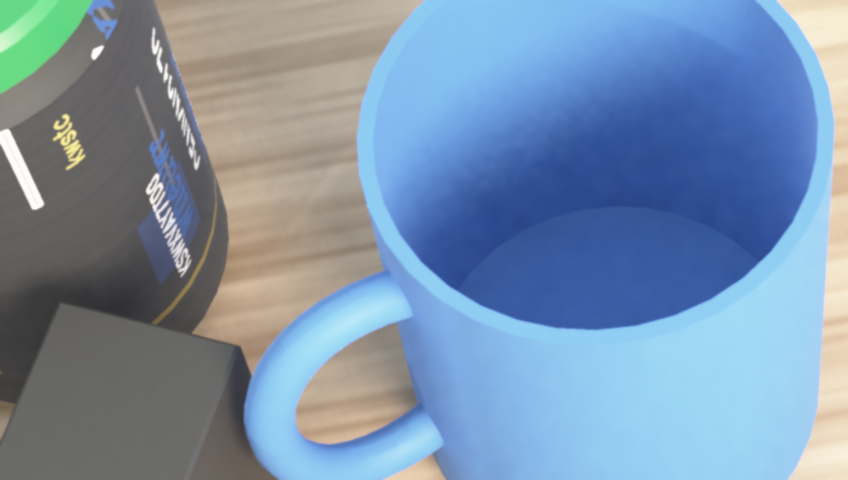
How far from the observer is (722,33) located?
0.524 meters

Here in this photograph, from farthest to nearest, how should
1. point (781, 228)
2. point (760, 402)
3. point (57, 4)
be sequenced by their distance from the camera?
point (781, 228) > point (760, 402) > point (57, 4)

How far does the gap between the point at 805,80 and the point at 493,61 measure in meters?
0.071

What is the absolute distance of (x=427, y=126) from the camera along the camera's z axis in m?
0.536

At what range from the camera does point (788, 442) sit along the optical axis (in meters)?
0.554

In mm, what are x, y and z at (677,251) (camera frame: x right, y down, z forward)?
(56, 3, 596)

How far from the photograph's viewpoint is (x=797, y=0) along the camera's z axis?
0.629 m

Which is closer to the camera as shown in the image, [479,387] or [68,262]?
[479,387]

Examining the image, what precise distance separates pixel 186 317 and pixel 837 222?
14.7cm

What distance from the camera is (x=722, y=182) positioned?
57.6 centimetres

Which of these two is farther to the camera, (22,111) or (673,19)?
(673,19)

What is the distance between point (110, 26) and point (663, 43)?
113mm

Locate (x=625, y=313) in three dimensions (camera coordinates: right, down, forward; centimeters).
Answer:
(4.4, 1.6, 59.0)

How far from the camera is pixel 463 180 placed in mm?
567

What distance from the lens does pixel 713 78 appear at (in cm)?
54.1

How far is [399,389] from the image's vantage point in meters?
0.592

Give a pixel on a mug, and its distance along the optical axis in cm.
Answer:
[582,229], 60.1 cm

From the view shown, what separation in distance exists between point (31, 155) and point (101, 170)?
0.022m
